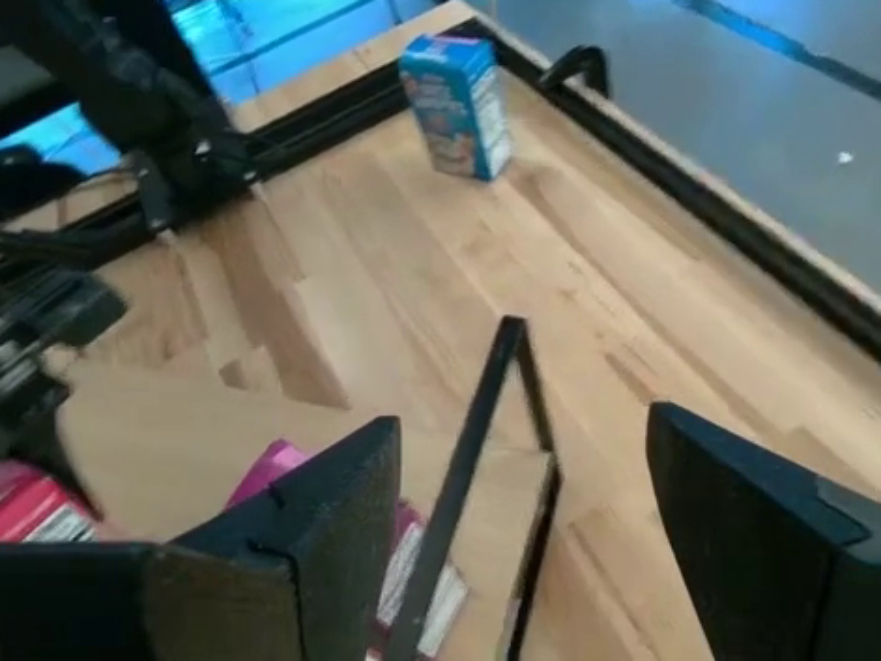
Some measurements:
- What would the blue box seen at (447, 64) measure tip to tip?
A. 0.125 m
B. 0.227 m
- A
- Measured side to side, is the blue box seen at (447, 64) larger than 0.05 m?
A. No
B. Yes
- B
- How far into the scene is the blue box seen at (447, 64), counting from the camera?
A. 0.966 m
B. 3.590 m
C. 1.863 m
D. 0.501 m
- D
